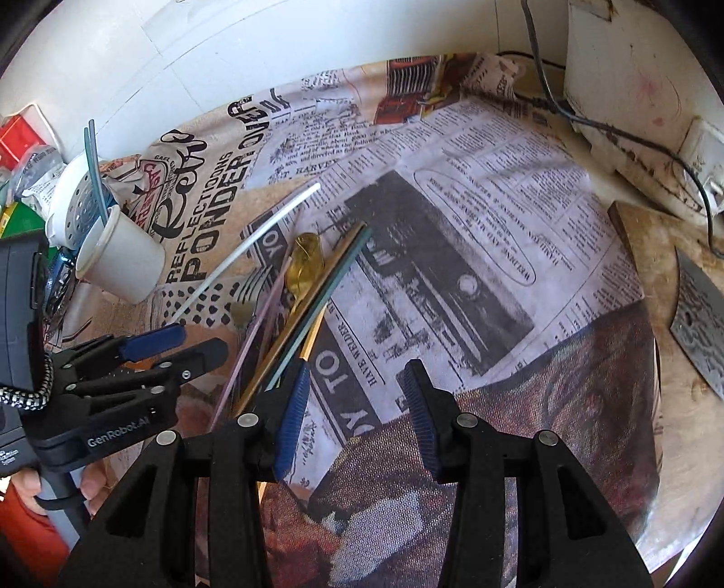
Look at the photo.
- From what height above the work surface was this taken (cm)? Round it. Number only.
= 16
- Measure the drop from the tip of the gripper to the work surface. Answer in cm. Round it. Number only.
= 4
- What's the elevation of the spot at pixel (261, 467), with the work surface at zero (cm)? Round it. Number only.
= 10
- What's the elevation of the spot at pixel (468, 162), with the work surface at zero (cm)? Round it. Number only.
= 0
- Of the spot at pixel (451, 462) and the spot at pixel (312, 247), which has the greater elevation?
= spot at pixel (451, 462)
